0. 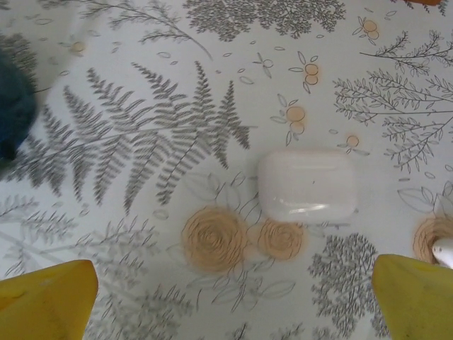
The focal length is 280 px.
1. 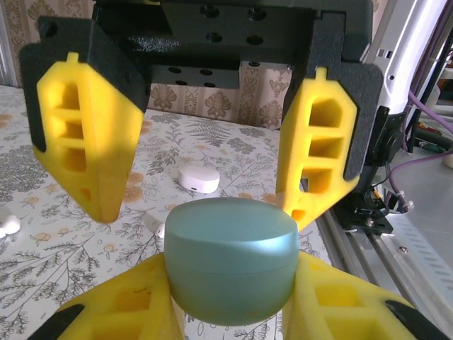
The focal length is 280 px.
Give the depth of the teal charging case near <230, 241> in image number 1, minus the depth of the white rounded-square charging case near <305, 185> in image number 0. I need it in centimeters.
-9.9 centimeters
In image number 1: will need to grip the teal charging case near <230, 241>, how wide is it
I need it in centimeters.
about 3.5 centimeters
